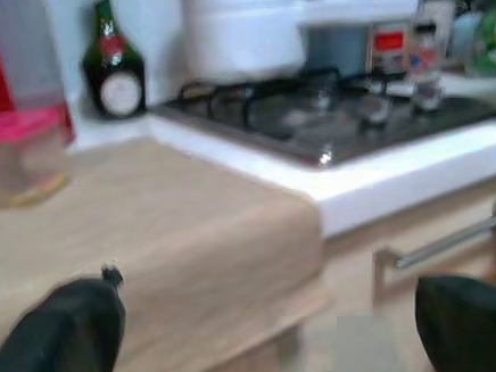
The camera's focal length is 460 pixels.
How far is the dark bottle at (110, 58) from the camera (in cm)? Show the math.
True size ≈ 8.5 cm
Edge pixels: (82, 67), (136, 51)
Size in pixels = √((136 − 82)² + (67 − 51)²) = 56 px
Distance = focal length × true size ÷ size in pixels = 460 × 8.5 ÷ 56 = 69.8 cm
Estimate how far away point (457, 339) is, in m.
0.09
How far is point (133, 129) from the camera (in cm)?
66.7
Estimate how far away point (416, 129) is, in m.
0.46
